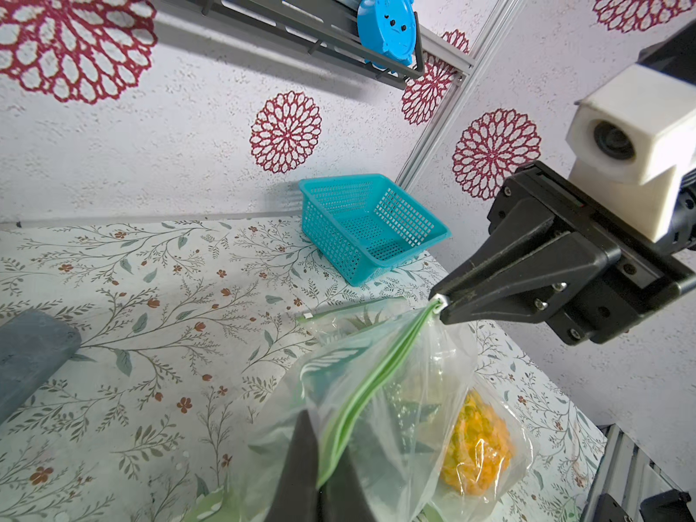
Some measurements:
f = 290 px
Does the surface at (x=482, y=138) fall at a range of less than 100 cm from the camera?
1. Yes 2. No
1
The surface at (x=255, y=125) or the surface at (x=195, y=58): which one is nearer the camera?
1. the surface at (x=195, y=58) 2. the surface at (x=255, y=125)
1
distance from camera to the surface at (x=319, y=124)?
1. 61.8 cm 2. 38.2 cm
1
Need depth of the surface at (x=573, y=242) from the camera.
1. 15.3 cm 2. 7.9 cm
1
Which is closest to the camera between the surface at (x=537, y=485) and the surface at (x=158, y=18)?
1. the surface at (x=158, y=18) 2. the surface at (x=537, y=485)
1
